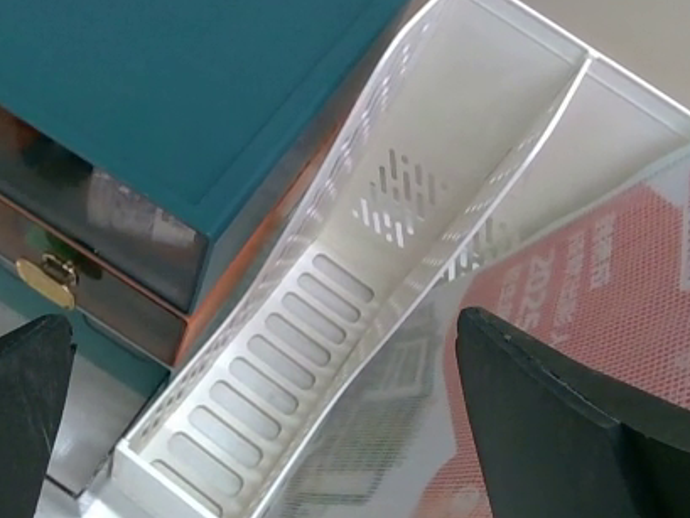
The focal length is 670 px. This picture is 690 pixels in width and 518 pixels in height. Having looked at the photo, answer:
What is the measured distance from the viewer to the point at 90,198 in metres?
0.288

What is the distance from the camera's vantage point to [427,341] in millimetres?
448

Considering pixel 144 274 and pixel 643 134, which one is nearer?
pixel 144 274

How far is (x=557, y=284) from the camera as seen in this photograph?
0.367 metres

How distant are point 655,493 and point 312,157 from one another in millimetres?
317

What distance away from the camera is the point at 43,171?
290 millimetres

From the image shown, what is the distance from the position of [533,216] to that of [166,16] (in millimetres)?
246

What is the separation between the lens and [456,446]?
1.135 ft

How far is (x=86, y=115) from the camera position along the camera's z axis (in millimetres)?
276

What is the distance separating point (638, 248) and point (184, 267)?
0.690 ft

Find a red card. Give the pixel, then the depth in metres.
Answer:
(689,319), 0.267 metres

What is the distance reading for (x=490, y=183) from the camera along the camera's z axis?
1.298ft

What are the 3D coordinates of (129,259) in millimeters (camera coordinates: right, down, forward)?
(-103, 0, 311)

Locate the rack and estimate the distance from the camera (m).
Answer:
(301,336), 0.512 m

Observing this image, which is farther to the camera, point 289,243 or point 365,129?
point 289,243

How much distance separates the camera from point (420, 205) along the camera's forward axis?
0.477 metres

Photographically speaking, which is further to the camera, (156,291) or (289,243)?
(289,243)

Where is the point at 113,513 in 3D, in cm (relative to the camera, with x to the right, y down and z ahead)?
(-14.6, 16.1, 41.3)

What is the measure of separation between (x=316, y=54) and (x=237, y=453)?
26.9cm
